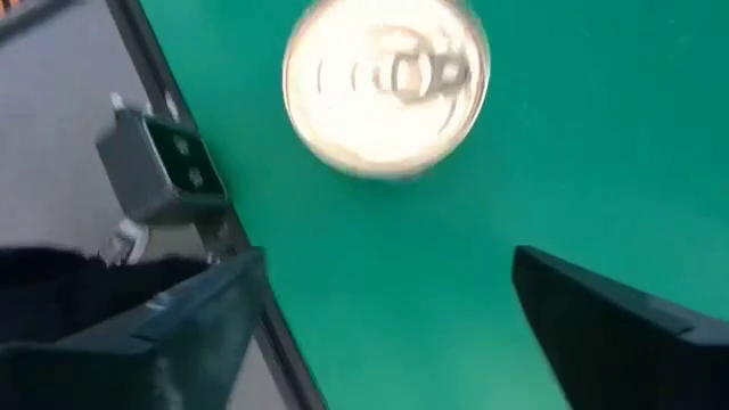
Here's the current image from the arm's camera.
is the metal can at pixel [385, 84] behind pixel [591, 165] depth-wise
Return a boolean. false
Say the depth of pixel [222, 211]. In centimeters, please. approximately 19.8 cm
Please tell me the depth of pixel [304, 345] as seen from the camera. In centimeters, please. approximately 20.2 cm
Hey, which is nearer the camera, pixel [382, 142] or pixel [238, 346]? pixel [238, 346]
Which is the closer of the two, pixel [63, 152] or pixel [466, 32]? pixel [466, 32]
What distance is there between pixel [222, 211] and the metal can at pixel [385, 84], in centimeters? approximately 10.8 cm
I want to know how far pixel [382, 142] is from pixel [304, 345]. In centimeters, please. approximately 11.9 cm
How far do you reckon pixel [591, 165] is from pixel [466, 32], in centimeters? approximately 9.7 cm
